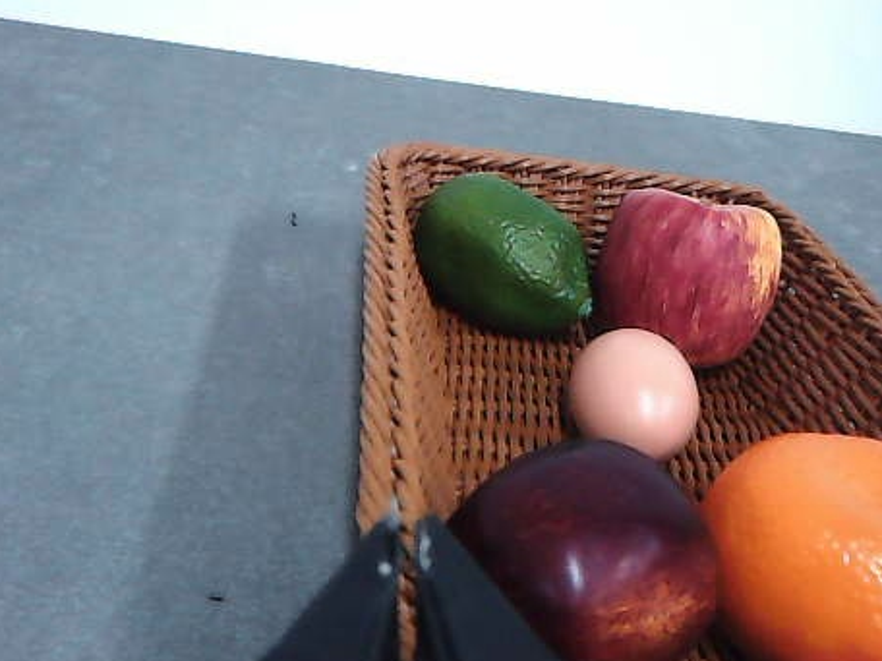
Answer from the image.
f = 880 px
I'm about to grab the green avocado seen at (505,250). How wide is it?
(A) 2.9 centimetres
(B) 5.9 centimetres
B
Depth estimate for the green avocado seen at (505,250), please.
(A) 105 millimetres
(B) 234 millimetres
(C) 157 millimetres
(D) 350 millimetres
D
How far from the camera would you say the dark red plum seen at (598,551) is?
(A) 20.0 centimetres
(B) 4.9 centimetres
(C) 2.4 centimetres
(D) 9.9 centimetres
A
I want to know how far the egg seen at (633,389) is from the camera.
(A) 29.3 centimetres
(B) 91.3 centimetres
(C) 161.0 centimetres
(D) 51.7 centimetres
A
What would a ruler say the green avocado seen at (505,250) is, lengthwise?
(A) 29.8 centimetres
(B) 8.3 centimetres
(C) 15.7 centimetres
B
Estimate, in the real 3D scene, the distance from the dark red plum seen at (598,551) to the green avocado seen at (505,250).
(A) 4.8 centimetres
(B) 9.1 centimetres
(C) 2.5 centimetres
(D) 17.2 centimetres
D
